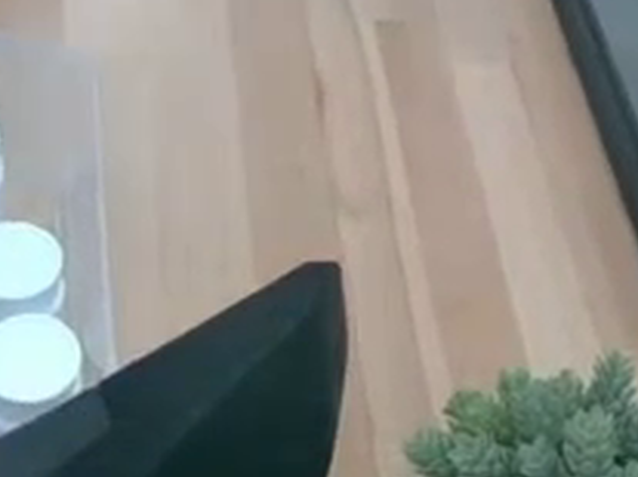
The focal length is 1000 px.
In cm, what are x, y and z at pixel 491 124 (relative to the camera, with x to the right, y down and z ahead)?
(11.2, -7.4, 63.1)

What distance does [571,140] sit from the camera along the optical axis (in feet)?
2.11

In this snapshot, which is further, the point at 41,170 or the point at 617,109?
the point at 617,109

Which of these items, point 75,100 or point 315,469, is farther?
point 75,100

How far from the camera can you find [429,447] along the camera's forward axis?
1.275ft

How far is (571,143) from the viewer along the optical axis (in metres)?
0.64

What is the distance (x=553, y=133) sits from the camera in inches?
25.30

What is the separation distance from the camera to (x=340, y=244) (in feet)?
1.81

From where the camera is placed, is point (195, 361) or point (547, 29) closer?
point (195, 361)

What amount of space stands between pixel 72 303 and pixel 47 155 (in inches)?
3.38

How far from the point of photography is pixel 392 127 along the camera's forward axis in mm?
607

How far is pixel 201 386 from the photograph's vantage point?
80mm

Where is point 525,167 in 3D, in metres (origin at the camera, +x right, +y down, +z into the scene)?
(0.132, -0.045, 0.618)

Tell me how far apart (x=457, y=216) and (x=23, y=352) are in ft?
0.88

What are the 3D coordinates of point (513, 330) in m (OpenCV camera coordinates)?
(0.109, 0.051, 0.549)

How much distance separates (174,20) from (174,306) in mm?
192

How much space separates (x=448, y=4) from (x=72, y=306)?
1.112 feet

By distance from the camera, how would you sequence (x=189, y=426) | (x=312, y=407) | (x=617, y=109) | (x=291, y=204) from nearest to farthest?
1. (x=189, y=426)
2. (x=312, y=407)
3. (x=291, y=204)
4. (x=617, y=109)

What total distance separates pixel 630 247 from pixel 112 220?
307mm

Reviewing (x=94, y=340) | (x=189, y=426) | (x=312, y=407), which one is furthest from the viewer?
(x=94, y=340)

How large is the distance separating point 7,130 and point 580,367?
327mm

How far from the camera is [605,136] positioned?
2.130ft

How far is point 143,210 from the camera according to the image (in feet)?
1.74
